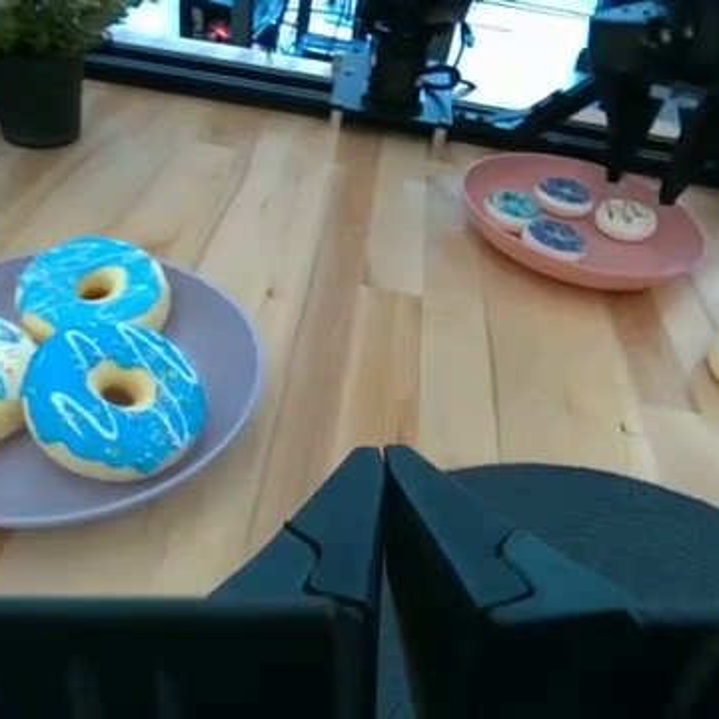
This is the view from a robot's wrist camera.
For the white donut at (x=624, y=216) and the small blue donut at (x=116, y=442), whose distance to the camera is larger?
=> Probably the white donut.
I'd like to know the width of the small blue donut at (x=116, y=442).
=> Somewhere near 8 cm.
